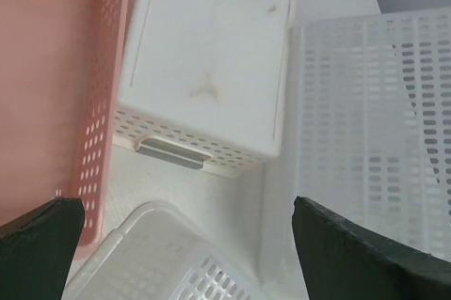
**Question:** Looking at the picture, are the fingertips to the right or to the left of the white basket at 204,66?
**Answer:** left

**Question:** If the gripper heads right from where it is now, is it moving away from the large container at 4,20? Write 1 for yes and 0 for no.
**Answer:** 1

**Question:** Picture-wise, does getting the large container at 4,20 to the white basket at 204,66 require moving it down or up?
**Answer:** down

**Question:** Advancing 11 centimetres: do the gripper fingertips pass the large container at 4,20? Write 1 for yes and 0 for no.
**Answer:** 0

